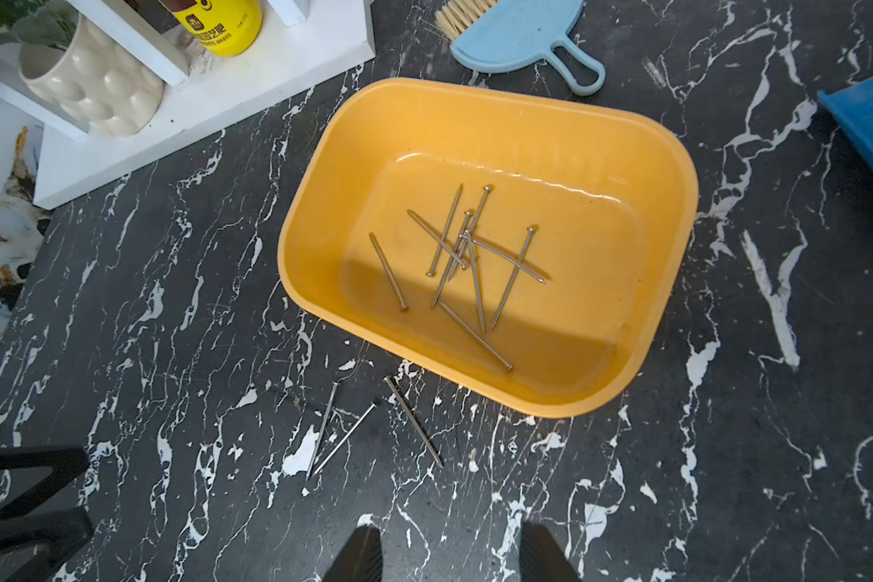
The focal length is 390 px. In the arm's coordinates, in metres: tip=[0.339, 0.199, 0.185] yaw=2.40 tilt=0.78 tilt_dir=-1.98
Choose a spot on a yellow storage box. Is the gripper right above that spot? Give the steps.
Yellow storage box: pixel (621, 151)
Where the gripper would land: (533, 478)
Gap right in the picture ≈ 0.066 m
Gap up in the picture ≈ 0.178 m
Picture right, in the arm's axes = (cos(yaw), sin(yaw)) = (cos(2.40), sin(2.40)) = (-0.737, 0.675)
Picture up, in the arm's axes = (-sin(yaw), cos(yaw)) = (-0.675, -0.737)
Move = gap right × picture right + gap up × picture up = 0.066 × (-0.737, 0.675) + 0.178 × (-0.675, -0.737) = (-0.169, -0.087) m
New position = tip + move = (0.339, 0.199) + (-0.169, -0.087) = (0.170, 0.112) m
Distance to move = √((-0.169)² + (-0.087)²) = 0.190 m
Lined up (within 0.02 m)? 0.190 ≥ 0.02, so no
